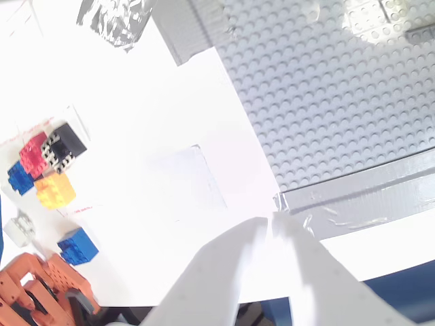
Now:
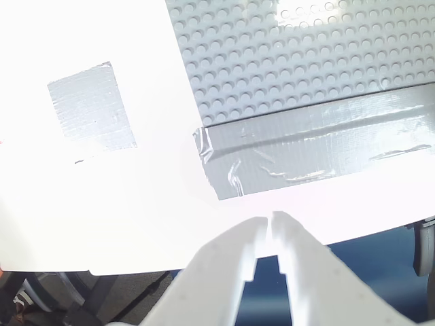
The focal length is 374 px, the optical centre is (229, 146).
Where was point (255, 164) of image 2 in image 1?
[324, 217]
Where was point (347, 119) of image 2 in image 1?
[393, 177]
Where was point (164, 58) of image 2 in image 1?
[244, 142]
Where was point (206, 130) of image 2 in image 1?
[283, 194]
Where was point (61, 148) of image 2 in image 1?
[165, 211]
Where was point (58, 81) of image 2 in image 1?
[157, 160]
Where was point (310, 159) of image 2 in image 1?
[367, 210]
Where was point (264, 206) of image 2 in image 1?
[332, 248]
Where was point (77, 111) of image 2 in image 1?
[177, 183]
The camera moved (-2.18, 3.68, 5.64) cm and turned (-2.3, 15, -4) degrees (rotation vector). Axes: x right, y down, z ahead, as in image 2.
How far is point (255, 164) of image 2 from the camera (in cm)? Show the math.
Match in image 1: (324, 217)
Lens distortion: too large to triangulate
Depth by eye: about 24.2 cm
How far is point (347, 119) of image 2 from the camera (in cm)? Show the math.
Match in image 1: (393, 177)
Lens distortion: too large to triangulate
Depth by eye: about 22.7 cm
